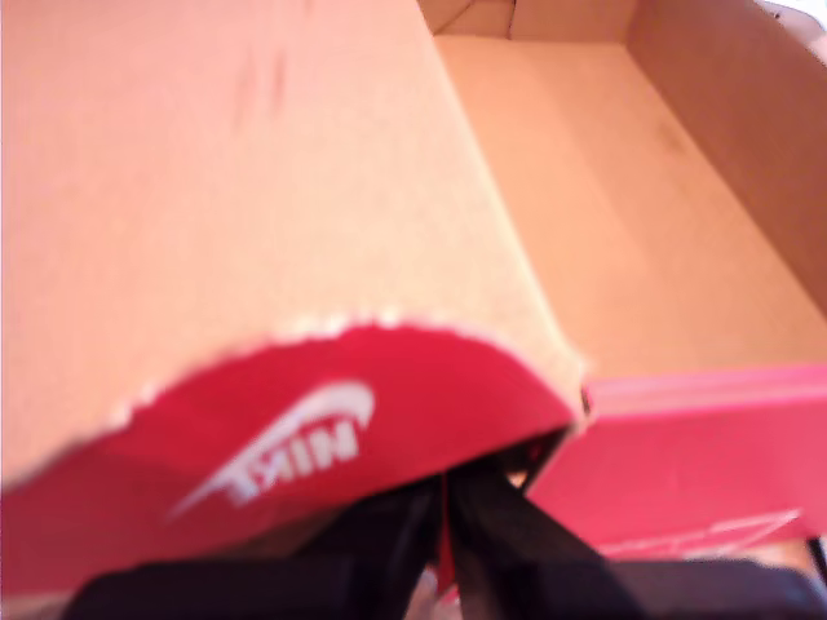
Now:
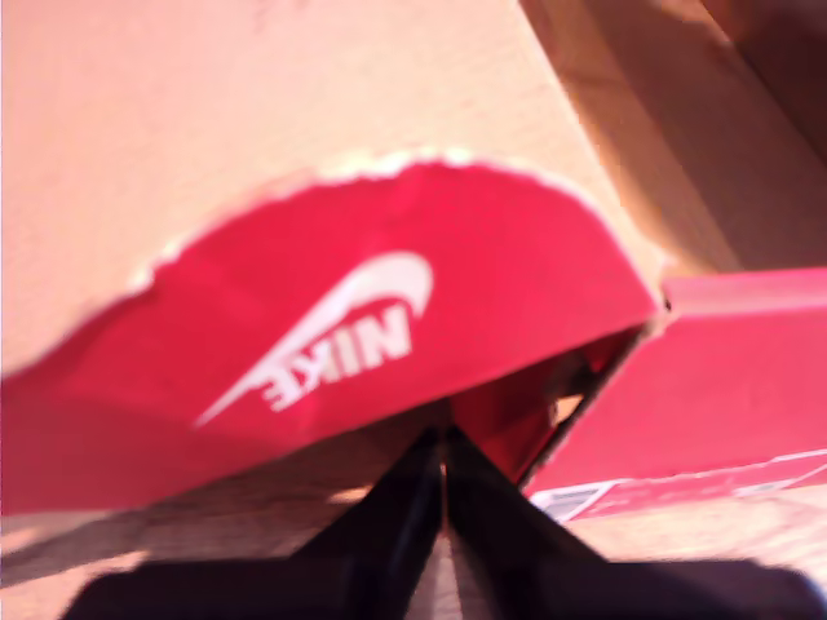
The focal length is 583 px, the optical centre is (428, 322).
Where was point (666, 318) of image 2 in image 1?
[585, 421]
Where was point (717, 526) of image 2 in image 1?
hidden
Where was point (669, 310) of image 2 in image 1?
[588, 413]
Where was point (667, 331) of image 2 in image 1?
[589, 430]
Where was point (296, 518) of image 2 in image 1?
hidden
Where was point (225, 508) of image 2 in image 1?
hidden
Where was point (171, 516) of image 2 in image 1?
hidden
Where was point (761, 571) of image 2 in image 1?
on the gripper
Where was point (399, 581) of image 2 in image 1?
on the gripper
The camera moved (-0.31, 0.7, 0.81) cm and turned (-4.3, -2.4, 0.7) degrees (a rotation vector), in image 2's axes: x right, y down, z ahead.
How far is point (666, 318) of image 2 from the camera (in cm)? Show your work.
Match in image 1: (585, 421)
Lens distortion: small
Corrected for the turn = (585, 421) rotated by (4.3, 2.4, -0.7) degrees = (611, 375)
Parallax in y = 375 − 318 = 57 px
Pixels from centre = 375 − 322 = 53 px
Depth = (focal length × move down − pixels from centre × move ahead) ÷ parallax = (583 × 0.7 − 53 × 0.81) ÷ 57 = (408.1 − 42.93) ÷ 57 = 365.17 ÷ 57 = 6.4 cm
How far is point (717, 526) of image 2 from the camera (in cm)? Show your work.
Match in image 1: hidden, so can't triangulate
Depth ≈ 17.5 cm
